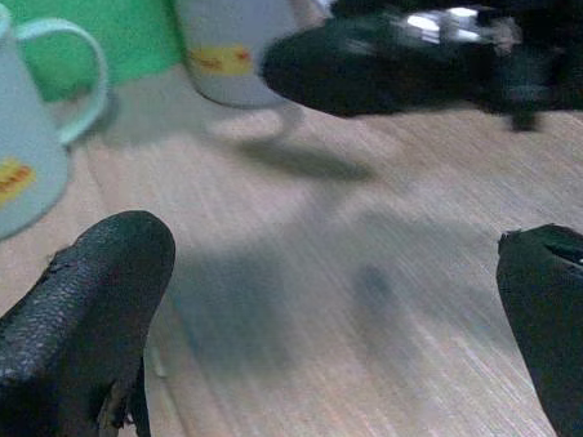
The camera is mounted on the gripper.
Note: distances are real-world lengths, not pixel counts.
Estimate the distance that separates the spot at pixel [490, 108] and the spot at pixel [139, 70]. They're about 23.3 centimeters apart.
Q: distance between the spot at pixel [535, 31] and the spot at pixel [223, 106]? roughly 18.4 centimeters
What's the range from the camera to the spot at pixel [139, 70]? Roughly 31.8 centimeters.
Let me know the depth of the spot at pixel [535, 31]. 14.4 centimeters or so.
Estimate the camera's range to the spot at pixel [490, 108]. Its depth is about 15.1 centimeters.
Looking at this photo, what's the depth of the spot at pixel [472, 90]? Estimated at 15.0 centimeters.
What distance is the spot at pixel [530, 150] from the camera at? 24.8 centimeters from the camera.
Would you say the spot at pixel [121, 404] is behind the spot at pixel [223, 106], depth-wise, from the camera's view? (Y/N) N
